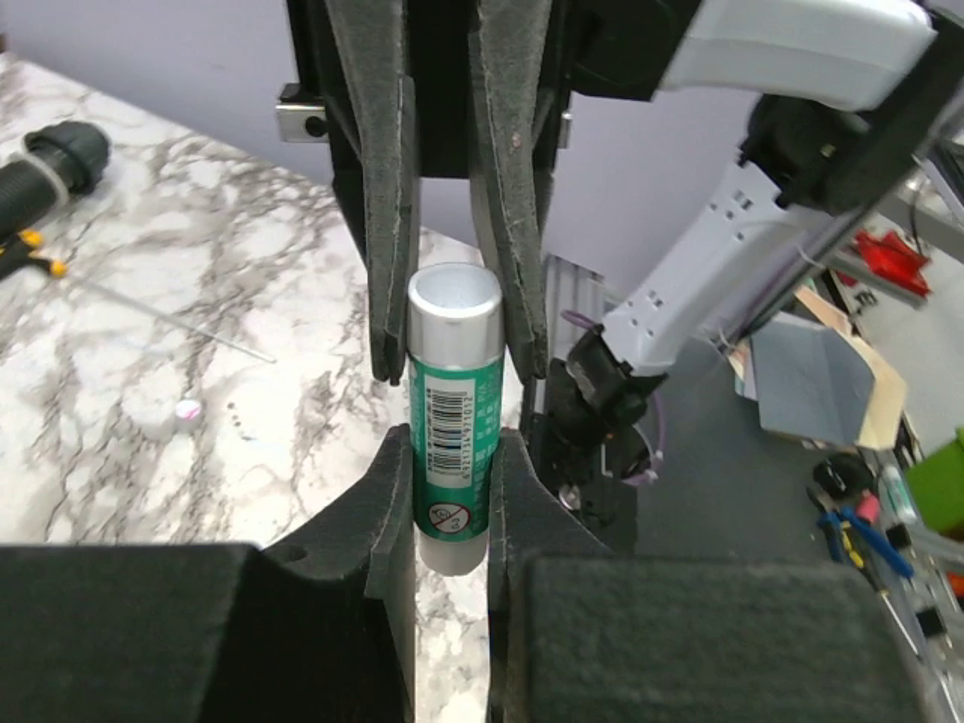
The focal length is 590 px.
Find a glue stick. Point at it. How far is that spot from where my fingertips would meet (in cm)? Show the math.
Where the fingertips would meet: at (460, 443), depth ≈ 14.9 cm
Glue stick: at (457, 338), depth ≈ 10.4 cm
Ahead = object depth − fingertip depth = 10.4 − 14.9 = -4.5 cm
Right of the fingertips ≈ 0.1 cm
Down from the fingertips ≈ -2.4 cm
Distance = √(ahead² + right² + down²) = √((-4.5)² + 0.1² + (-2.4)²) = 5.1 cm
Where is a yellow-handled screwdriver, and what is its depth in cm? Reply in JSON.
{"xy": [18, 249], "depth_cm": 52.6}
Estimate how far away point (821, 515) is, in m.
0.733
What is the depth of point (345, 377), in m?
0.597
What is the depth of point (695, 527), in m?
0.645
